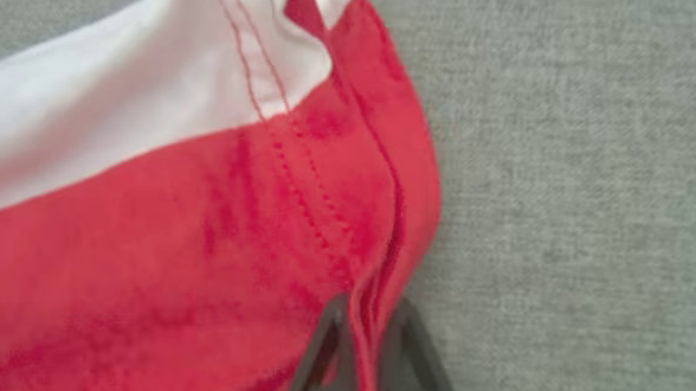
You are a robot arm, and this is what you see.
Estimate the distance that separates the point at (163, 329) and the point at (45, 162). I need it in cm.
Answer: ~4.6cm
What's the as-the-crow-flies distance from the point at (384, 276) to the point at (76, 331) (cm)?
Answer: ~5.7cm
Can you tell me whether the point at (384, 276) or the point at (45, 162) is closer to the camera?
Answer: the point at (384, 276)
I'd like the distance from the camera to the point at (57, 231). I need it in cm.
Answer: ~11.4cm
Give me the direct distance from the point at (207, 191) to the point at (97, 147). I need it in cm.
Answer: ~2.6cm
How far off is the point at (97, 147) from whoever took this picture (cm)?
Answer: ~12.1cm
How far into the scene is the point at (76, 331), counting from the camera (cm)?
Answer: ~10.3cm
